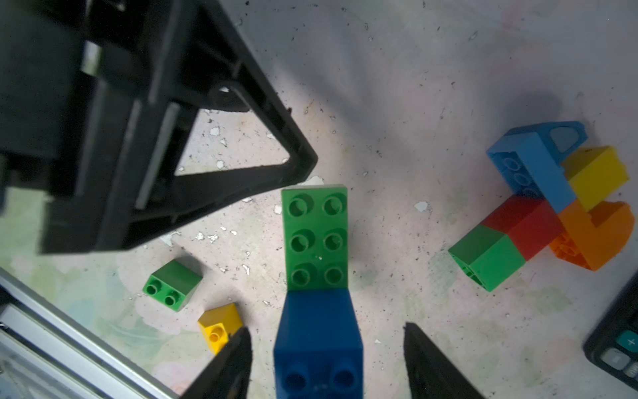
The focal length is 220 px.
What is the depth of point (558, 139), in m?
0.174
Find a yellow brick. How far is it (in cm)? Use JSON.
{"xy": [220, 323], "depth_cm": 19.4}
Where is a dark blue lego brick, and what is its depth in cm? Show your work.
Location: (317, 345)
Edges: (274, 344), (362, 343)
Size in pixels = √((362 - 274)² + (344 - 343)²) = 88 px
True size ≈ 3.1 cm
Depth = focal length × true size / size in pixels = 220 × 3.1 / 88 = 7.8 cm
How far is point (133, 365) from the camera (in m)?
0.227
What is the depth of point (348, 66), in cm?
18.9
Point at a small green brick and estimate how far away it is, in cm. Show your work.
Location: (315, 205)
Edges: (314, 186), (316, 289)
Size in pixels = √((316 - 314)² + (289 - 186)²) = 103 px
True size ≈ 4.8 cm
Depth = focal length × true size / size in pixels = 220 × 4.8 / 103 = 10.3 cm
